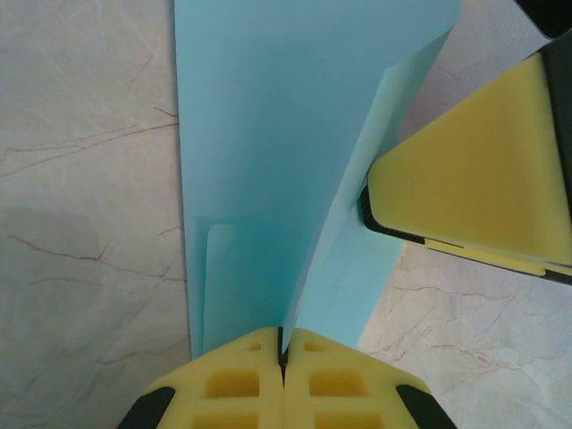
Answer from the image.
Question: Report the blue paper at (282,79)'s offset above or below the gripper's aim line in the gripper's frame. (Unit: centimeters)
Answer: 6.2 up

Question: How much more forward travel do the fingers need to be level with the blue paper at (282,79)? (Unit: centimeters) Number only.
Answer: 5.0

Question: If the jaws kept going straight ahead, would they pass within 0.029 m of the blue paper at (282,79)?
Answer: no

